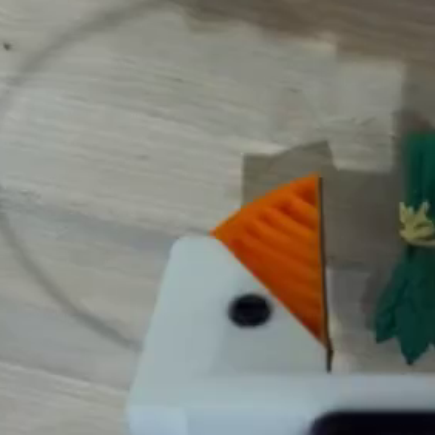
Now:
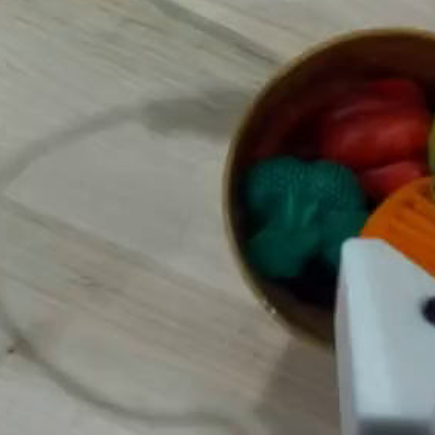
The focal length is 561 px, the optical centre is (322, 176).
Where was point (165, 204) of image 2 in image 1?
out of view
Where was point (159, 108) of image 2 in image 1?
out of view
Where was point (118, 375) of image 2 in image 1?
[141, 55]
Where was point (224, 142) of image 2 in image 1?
out of view
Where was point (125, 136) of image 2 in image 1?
out of view
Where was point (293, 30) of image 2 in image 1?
out of view
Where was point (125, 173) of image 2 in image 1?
out of view
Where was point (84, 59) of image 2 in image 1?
out of view
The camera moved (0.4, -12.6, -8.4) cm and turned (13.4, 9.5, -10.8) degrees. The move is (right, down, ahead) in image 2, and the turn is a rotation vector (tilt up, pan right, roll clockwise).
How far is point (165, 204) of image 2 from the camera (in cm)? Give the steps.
In image 1: out of view, so can't triangulate
Depth by eye ~ 31.9 cm
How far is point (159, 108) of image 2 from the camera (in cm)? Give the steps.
In image 1: out of view, so can't triangulate
Depth by eye ~ 32.0 cm
